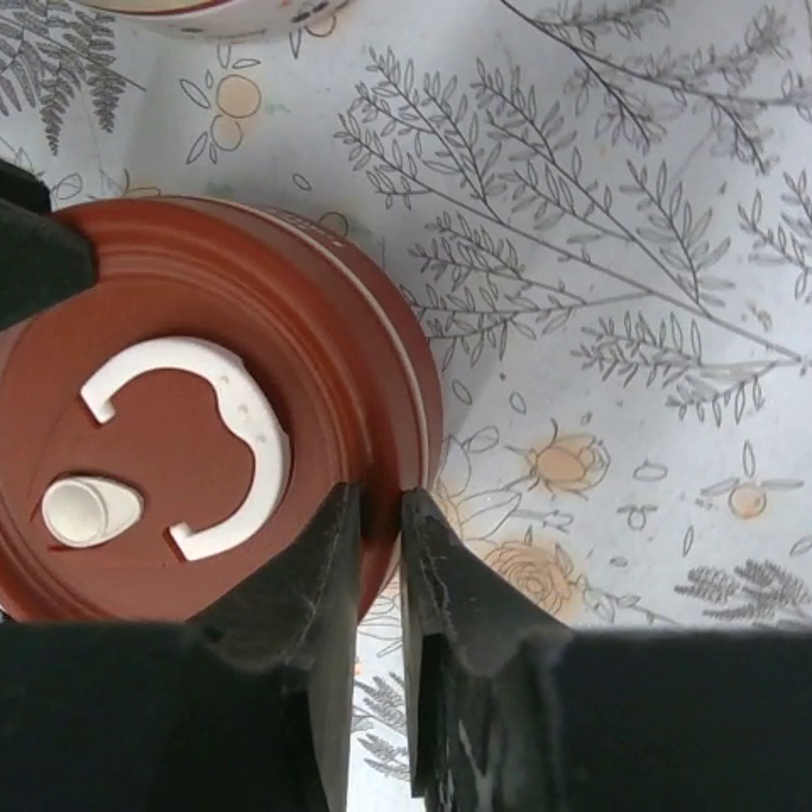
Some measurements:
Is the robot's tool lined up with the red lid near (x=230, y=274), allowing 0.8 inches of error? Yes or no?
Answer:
no
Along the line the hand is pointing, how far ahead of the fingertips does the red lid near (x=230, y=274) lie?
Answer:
about 1.3 inches
